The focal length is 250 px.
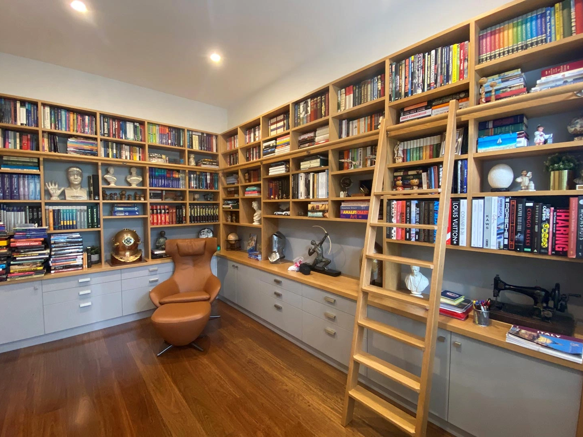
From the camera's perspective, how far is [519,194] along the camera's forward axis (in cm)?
146

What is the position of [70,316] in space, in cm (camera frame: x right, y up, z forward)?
(-252, -112, 271)

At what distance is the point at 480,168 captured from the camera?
68.2 inches

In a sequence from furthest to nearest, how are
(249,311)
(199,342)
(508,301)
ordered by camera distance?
(249,311) → (199,342) → (508,301)

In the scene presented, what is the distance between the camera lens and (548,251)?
1.39m

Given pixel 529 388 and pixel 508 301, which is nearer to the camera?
pixel 529 388

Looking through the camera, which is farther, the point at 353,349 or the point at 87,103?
the point at 87,103

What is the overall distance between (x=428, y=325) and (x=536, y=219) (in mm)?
847

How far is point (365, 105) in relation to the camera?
2.15 m

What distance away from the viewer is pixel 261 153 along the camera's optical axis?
3330 mm

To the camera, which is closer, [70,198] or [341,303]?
[341,303]

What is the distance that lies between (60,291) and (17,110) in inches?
81.0

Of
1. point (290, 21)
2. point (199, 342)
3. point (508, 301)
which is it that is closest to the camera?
point (508, 301)

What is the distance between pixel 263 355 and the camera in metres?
2.45

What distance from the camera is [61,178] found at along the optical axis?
9.82 feet

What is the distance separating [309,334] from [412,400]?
97 centimetres

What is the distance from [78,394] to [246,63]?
11.8ft

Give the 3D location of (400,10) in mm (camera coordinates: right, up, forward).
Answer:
(927, 1773, 2125)

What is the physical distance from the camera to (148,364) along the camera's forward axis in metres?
2.27

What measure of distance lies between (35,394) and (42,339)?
1.01m

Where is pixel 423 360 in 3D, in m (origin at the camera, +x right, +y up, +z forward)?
(0.74, -0.80, 1.41)

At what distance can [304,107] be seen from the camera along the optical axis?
2.75 meters

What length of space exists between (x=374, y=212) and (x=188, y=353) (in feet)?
7.48
